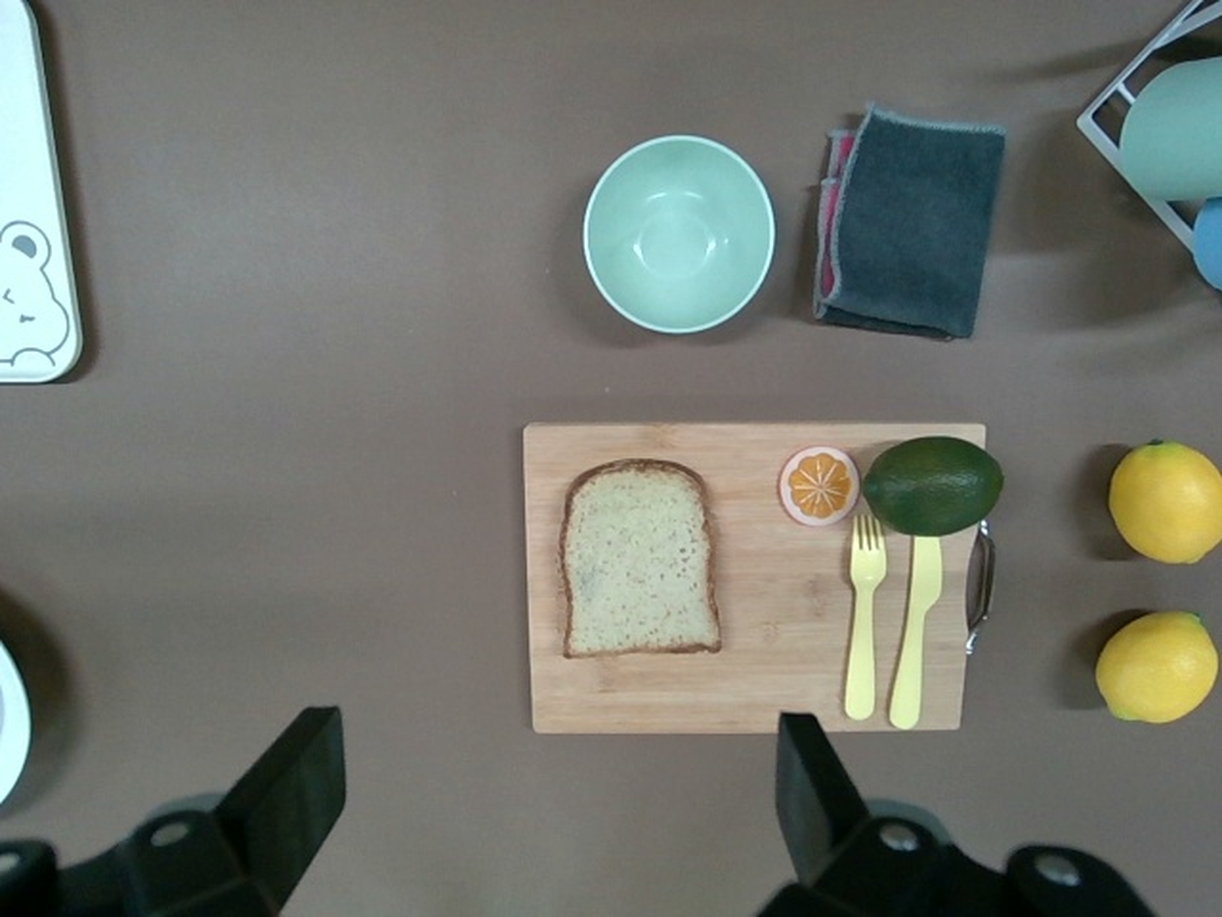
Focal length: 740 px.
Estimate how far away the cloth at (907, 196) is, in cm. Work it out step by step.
Real size ≈ 13.9 cm
Edges: (886, 328), (920, 121)
Apparent size = sqrt((920 - 886)^2 + (328 - 121)^2) = 210 px
Depth = focal length * real size / apparent size = 740 * 13.9 / 210 = 49.0 cm
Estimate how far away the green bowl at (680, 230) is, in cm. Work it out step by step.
Real size ≈ 12.0 cm
Edges: (610, 303), (748, 165)
Apparent size = sqrt((748 - 610)^2 + (303 - 165)^2) = 195 px
Depth = focal length * real size / apparent size = 740 * 12.0 / 195 = 45.5 cm
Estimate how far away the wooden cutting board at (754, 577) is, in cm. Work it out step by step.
Real size ≈ 23.7 cm
Edges: (754, 425), (756, 731)
Apparent size = sqrt((756 - 754)^2 + (731 - 425)^2) = 306 px
Depth = focal length * real size / apparent size = 740 * 23.7 / 306 = 57.3 cm
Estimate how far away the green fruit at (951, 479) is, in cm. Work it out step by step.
Real size ≈ 8.3 cm
Edges: (871, 506), (998, 464)
Apparent size = sqrt((998 - 871)^2 + (506 - 464)^2) = 134 px
Depth = focal length * real size / apparent size = 740 * 8.3 / 134 = 45.8 cm
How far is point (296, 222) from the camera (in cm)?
51.6
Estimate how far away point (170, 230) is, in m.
0.517
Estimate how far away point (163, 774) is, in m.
0.590
